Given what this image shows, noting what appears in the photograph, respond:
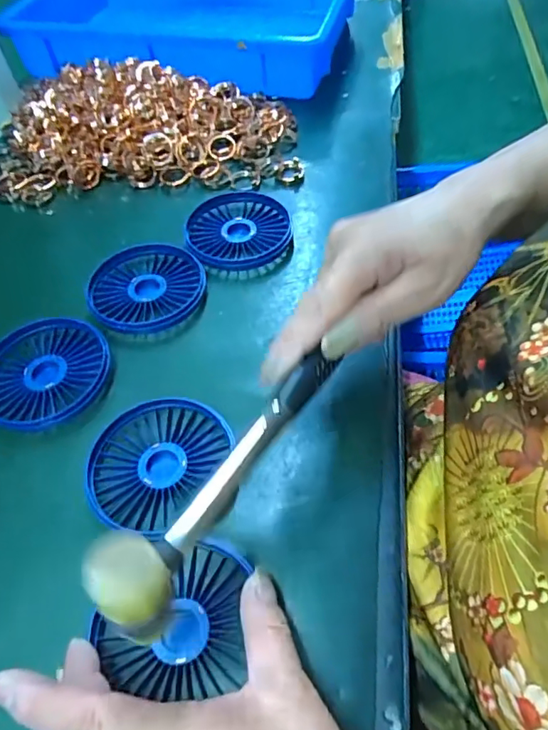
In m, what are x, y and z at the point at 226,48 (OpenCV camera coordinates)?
(-0.046, -0.305, 0.492)

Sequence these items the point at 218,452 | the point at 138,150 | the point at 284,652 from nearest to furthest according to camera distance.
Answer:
the point at 284,652, the point at 218,452, the point at 138,150

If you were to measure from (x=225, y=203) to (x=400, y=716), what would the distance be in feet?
1.238

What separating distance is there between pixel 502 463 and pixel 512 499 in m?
0.017

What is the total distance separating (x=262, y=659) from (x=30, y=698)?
9.1 cm

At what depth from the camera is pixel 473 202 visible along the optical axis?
269 mm

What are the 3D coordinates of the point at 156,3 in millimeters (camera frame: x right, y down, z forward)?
(-155, -478, 674)

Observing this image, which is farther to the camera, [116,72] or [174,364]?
[116,72]

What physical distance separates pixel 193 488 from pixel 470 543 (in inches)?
6.12

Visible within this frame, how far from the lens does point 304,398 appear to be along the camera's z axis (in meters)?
0.243

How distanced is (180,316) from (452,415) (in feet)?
0.657

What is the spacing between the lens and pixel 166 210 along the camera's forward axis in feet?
1.493

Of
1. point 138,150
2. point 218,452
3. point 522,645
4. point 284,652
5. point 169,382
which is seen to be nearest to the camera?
point 522,645

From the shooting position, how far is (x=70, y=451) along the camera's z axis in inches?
12.35

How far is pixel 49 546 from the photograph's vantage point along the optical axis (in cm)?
28.6

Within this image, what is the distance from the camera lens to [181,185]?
18.06 inches

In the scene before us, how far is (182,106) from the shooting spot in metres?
0.487

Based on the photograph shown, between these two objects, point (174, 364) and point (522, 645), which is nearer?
point (522, 645)

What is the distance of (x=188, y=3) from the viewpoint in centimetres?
68.3

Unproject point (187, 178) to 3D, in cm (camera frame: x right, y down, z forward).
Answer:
(-7.8, -16.9, 46.2)

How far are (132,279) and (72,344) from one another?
0.223 feet

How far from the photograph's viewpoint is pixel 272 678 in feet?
0.701

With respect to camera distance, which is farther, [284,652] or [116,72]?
[116,72]
